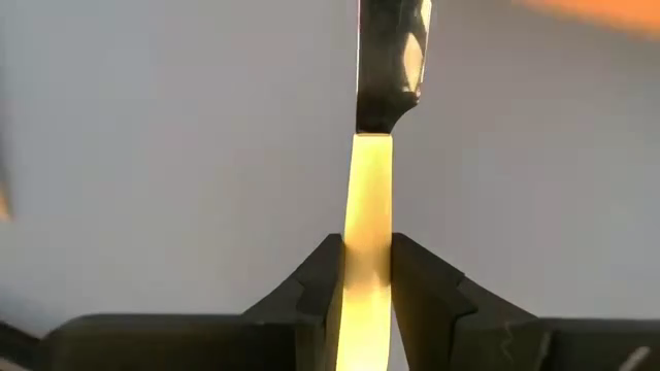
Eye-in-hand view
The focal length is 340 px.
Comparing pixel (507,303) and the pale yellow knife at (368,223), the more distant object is the pale yellow knife at (368,223).
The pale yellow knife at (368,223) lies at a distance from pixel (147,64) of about 15.2 cm.
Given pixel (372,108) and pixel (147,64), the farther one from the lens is pixel (147,64).
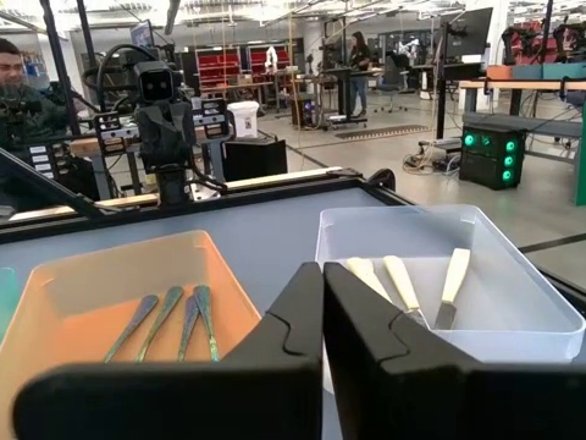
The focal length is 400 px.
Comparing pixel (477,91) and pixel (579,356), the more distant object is pixel (477,91).
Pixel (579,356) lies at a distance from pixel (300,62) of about 489.1 cm.
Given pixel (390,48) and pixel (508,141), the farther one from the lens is pixel (390,48).
